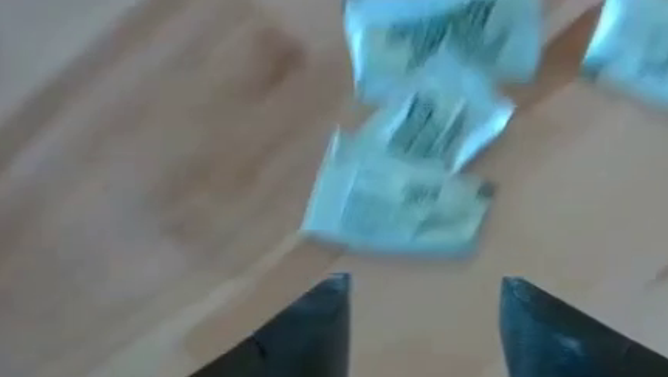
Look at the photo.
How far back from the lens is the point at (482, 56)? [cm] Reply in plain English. From the lens, the point at (482, 56) is about 16.3 centimetres away.
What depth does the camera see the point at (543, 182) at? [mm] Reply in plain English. Relative to the camera, the point at (543, 182) sits at a depth of 177 millimetres.
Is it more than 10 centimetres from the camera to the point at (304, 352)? no
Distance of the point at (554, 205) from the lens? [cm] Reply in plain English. From the viewpoint of this photo, the point at (554, 205) is 18.0 centimetres away.
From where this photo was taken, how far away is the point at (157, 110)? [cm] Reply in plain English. Looking through the camera, the point at (157, 110) is about 16.5 centimetres away.
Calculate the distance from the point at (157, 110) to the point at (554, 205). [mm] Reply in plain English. The vector from the point at (157, 110) to the point at (554, 205) has a length of 141 millimetres.
